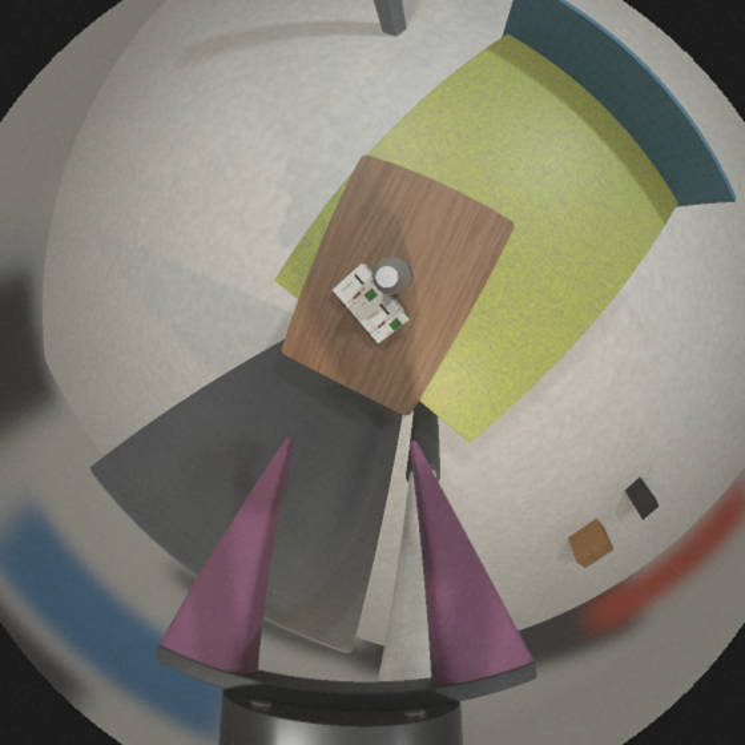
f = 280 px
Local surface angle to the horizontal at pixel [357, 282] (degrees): 0
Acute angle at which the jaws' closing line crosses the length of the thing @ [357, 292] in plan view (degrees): 47
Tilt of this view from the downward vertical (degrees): 24
